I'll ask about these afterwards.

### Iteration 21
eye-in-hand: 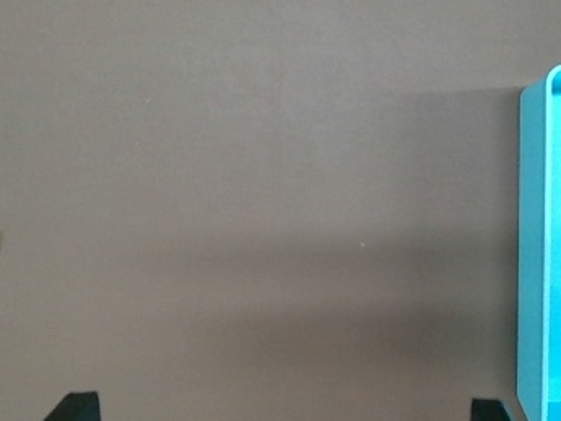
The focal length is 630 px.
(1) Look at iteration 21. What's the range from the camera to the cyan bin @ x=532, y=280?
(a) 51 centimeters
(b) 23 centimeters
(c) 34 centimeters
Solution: a
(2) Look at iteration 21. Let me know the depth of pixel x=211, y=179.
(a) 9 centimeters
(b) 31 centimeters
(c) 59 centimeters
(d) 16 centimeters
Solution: c

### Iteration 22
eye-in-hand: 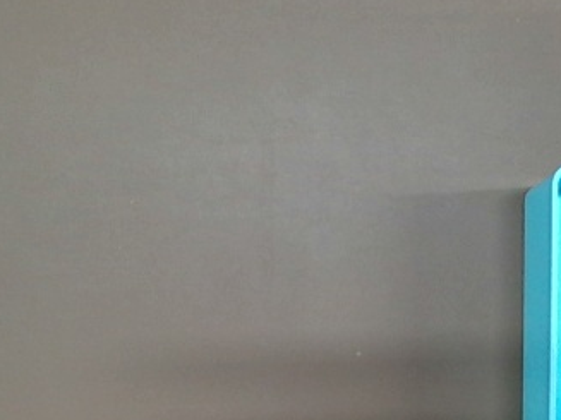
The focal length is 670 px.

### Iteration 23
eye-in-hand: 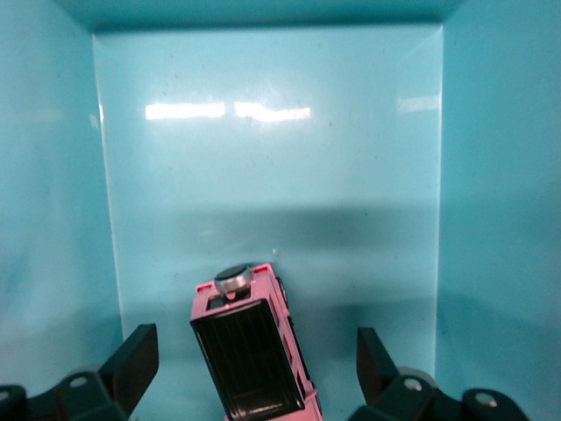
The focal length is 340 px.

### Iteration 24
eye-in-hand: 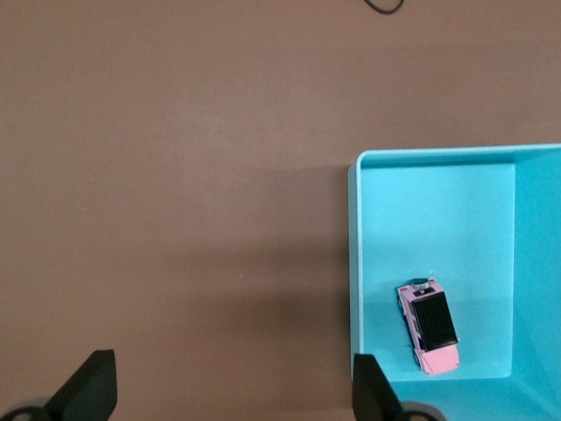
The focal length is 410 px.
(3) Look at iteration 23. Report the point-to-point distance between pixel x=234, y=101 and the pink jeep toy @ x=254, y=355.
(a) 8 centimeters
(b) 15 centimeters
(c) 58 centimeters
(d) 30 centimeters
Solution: b
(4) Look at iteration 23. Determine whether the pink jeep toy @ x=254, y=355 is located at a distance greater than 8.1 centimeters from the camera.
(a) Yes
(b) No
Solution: a
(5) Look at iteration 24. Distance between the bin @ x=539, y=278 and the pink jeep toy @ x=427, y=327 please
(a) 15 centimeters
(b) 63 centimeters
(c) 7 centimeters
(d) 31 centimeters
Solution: a
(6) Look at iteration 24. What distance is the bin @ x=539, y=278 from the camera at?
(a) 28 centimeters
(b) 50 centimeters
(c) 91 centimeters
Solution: b
